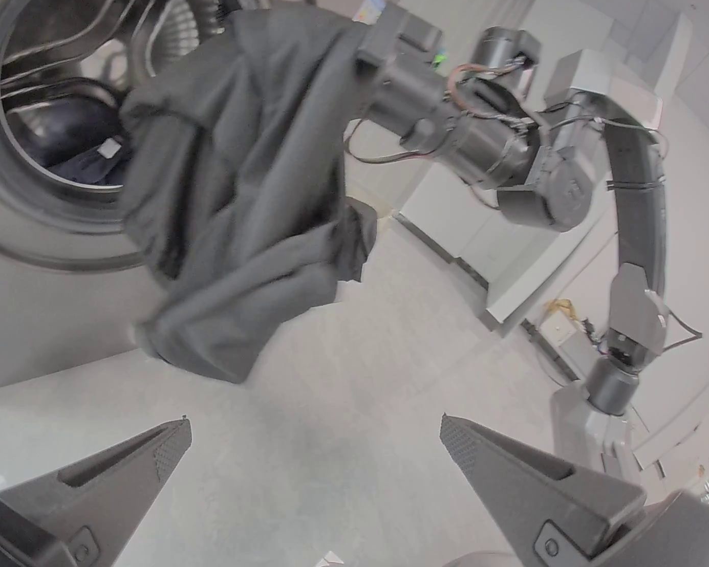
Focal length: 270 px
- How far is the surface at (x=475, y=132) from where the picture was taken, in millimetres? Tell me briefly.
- The depth is 152 millimeters.
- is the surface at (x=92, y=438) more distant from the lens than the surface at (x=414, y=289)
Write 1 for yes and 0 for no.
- 0
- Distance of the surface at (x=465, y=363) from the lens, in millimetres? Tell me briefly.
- Close to 1160 millimeters.
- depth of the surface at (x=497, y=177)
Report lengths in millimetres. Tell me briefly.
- Estimated at 174 millimeters.
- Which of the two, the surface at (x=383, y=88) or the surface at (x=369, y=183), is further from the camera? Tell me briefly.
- The surface at (x=369, y=183) is further.
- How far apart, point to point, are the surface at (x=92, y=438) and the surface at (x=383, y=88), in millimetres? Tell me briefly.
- Best guess: 520 millimeters.
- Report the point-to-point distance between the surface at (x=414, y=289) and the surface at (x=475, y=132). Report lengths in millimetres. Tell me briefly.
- Best guess: 1373 millimeters.
